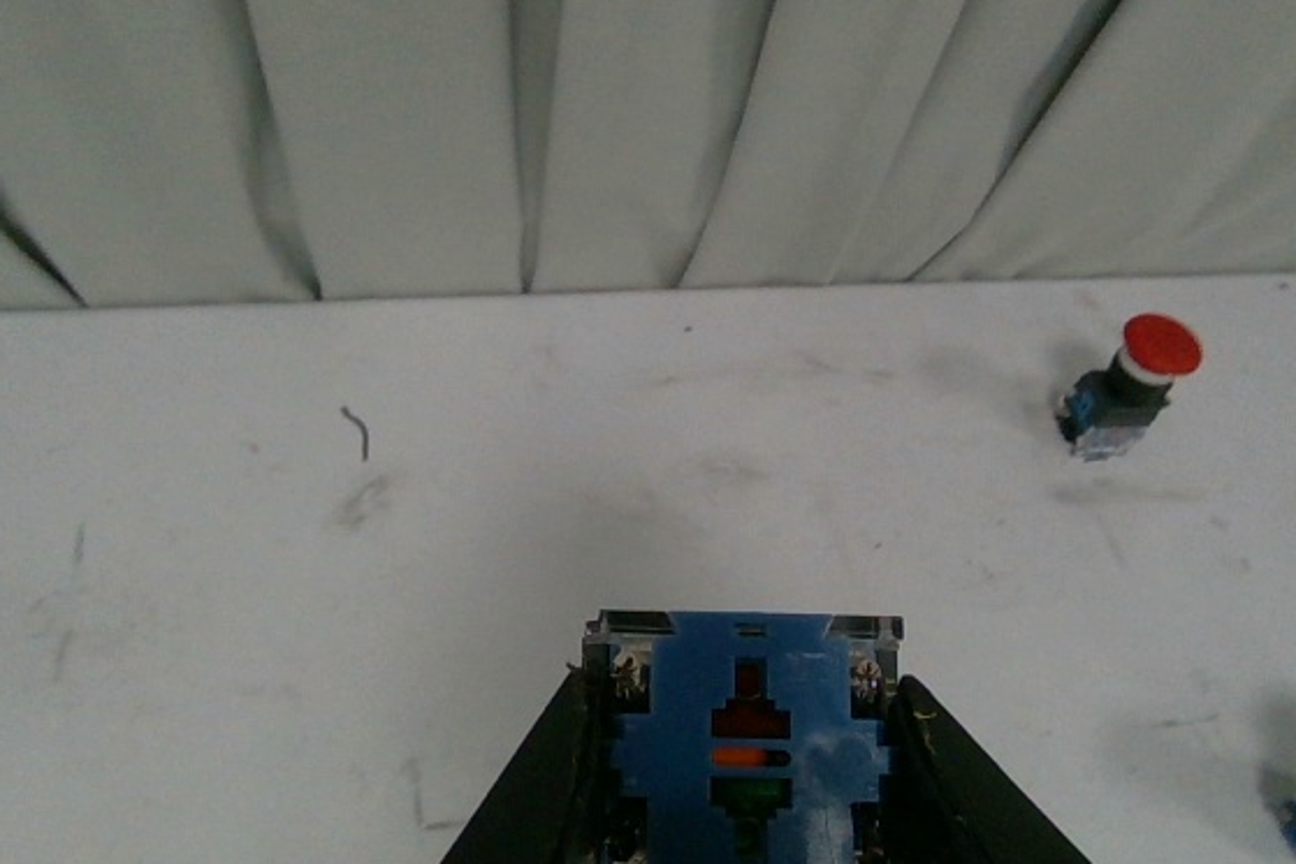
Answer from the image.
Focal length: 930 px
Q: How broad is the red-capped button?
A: 37 millimeters
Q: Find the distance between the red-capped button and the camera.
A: 436 millimeters
